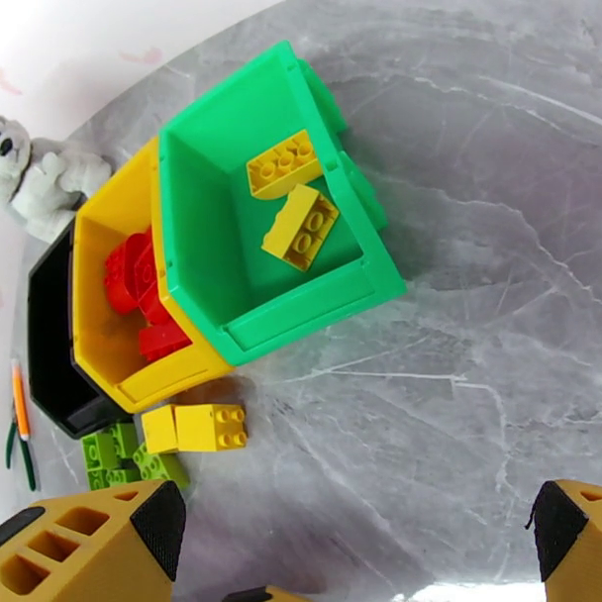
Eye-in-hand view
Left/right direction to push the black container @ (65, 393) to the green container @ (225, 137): right.
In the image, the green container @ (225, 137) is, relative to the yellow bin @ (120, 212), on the right.
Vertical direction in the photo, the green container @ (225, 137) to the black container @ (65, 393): down.
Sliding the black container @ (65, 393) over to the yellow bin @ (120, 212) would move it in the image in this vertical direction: up.
